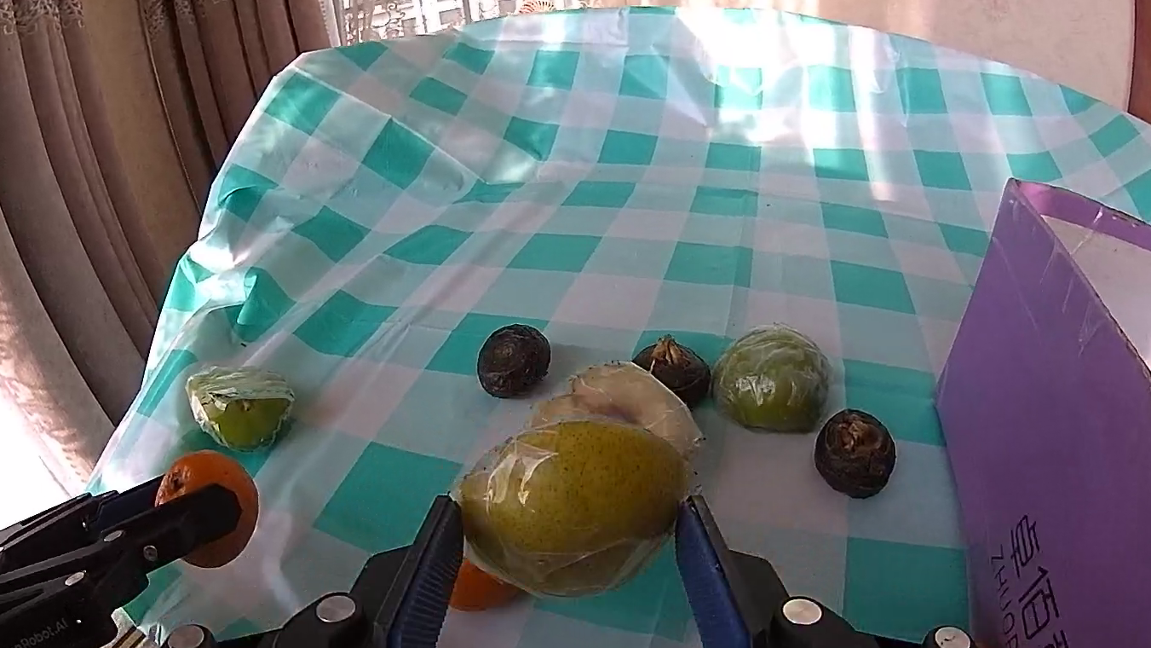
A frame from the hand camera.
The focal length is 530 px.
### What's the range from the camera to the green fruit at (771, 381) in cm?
21.3

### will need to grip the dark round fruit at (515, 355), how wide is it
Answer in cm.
3.9

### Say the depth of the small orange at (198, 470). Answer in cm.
15.3

